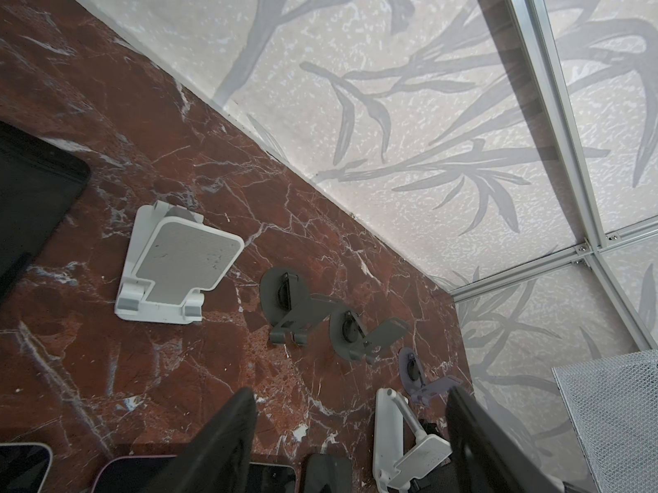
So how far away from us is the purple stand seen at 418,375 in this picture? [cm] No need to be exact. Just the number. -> 51
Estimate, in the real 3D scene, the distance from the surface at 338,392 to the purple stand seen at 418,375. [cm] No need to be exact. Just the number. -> 21
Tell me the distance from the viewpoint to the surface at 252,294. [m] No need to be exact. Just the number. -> 0.35
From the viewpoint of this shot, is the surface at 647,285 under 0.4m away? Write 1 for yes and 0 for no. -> 0
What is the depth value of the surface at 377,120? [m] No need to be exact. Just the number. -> 0.47
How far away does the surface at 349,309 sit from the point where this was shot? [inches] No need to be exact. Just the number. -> 18
